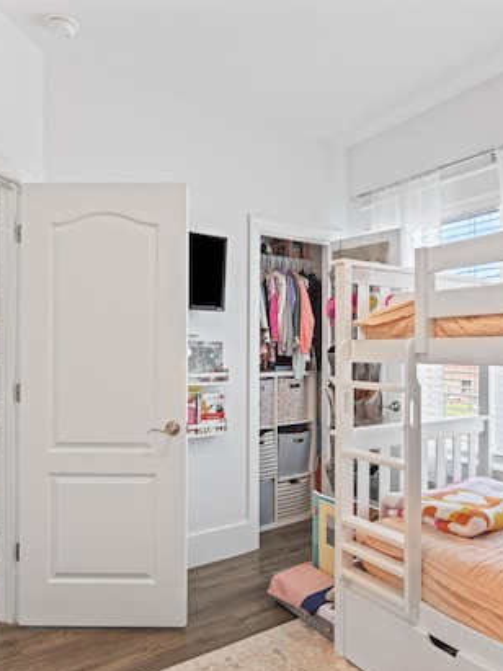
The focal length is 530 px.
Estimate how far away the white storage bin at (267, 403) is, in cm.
390.2
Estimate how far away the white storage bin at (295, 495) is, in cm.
402.7
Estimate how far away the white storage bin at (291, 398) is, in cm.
403.5
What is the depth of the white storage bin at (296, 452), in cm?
402.3
